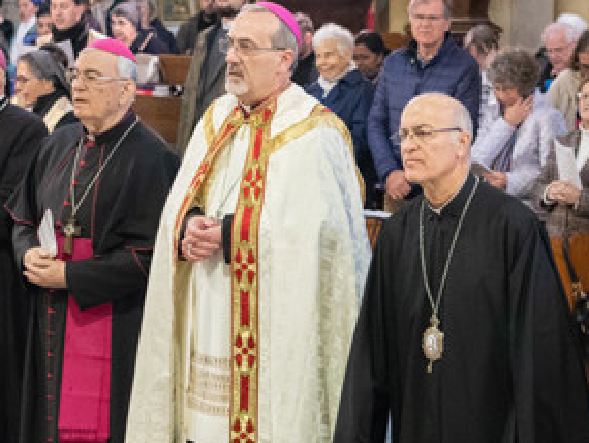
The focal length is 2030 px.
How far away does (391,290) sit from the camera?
209 inches

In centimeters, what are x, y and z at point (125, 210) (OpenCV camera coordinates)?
(-53, -4, 638)

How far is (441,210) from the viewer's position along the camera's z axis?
17.3 ft

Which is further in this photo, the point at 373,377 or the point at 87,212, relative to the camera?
the point at 87,212

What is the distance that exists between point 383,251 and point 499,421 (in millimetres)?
549

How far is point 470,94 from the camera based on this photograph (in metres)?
9.17

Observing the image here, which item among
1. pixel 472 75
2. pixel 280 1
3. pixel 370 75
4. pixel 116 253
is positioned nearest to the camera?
pixel 116 253

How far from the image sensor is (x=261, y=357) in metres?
5.70

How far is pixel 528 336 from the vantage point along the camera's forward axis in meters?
5.06

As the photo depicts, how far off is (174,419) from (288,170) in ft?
2.71

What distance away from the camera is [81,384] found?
6.38 m

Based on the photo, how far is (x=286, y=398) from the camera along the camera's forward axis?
5.64 m

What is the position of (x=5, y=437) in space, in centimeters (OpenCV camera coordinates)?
(-101, 75, 702)

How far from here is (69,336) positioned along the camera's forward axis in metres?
6.43

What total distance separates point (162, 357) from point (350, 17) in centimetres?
862

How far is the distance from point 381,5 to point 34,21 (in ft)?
7.73

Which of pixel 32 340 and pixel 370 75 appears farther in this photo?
pixel 370 75

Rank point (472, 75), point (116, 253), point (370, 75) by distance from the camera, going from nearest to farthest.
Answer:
point (116, 253) → point (472, 75) → point (370, 75)

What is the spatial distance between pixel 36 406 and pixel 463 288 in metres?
1.92

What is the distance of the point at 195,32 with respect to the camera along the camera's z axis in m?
14.0

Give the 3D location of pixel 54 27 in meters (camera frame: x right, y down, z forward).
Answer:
(-1.36, -1.10, 11.56)

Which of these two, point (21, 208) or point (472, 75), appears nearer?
point (21, 208)

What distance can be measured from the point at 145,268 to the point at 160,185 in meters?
0.29
